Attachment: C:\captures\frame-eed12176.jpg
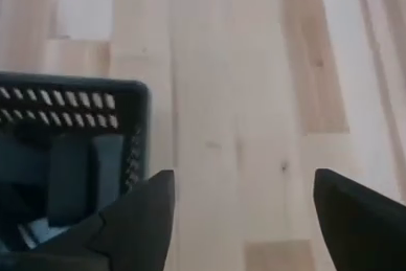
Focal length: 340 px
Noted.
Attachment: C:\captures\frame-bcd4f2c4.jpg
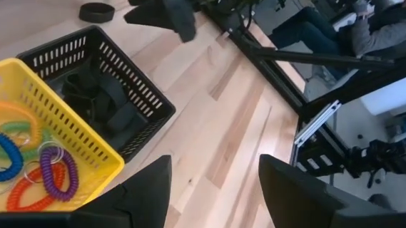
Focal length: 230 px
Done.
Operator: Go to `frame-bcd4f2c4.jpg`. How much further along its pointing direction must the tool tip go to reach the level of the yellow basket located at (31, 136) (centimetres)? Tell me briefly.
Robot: Roughly 13cm ahead of the tips.
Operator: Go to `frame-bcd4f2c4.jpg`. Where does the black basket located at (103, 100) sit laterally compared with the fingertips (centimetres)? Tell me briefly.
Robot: Roughly 13cm to the left.
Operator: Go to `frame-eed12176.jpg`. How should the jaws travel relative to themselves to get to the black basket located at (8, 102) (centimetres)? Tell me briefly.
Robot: Travel 13cm to the left, 0cm up and 8cm forward.
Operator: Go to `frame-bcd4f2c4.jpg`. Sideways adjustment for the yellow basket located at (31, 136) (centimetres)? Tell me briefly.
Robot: Something like 19cm to the left.
